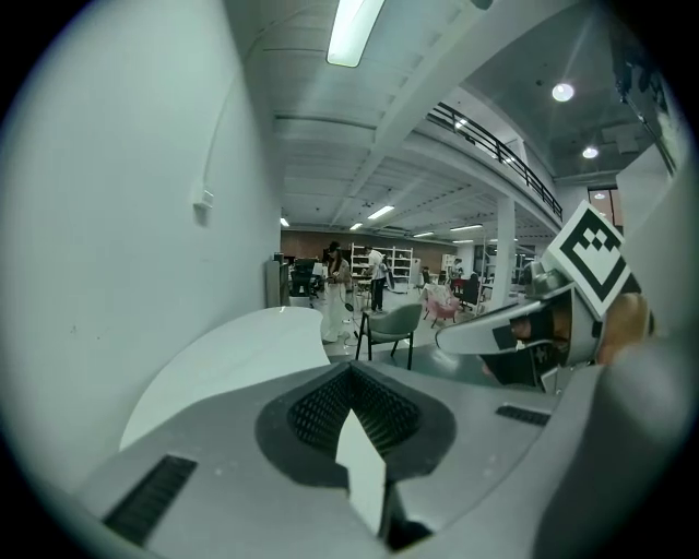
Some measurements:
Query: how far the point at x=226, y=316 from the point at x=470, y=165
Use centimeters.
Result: 314.3 cm
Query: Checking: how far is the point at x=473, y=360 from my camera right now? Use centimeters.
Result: 163.4 cm
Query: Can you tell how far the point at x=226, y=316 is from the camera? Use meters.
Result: 0.813 m
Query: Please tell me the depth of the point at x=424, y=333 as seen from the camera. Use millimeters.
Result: 2896 mm
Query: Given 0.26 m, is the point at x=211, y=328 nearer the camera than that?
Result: no
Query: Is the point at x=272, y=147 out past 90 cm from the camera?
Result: yes
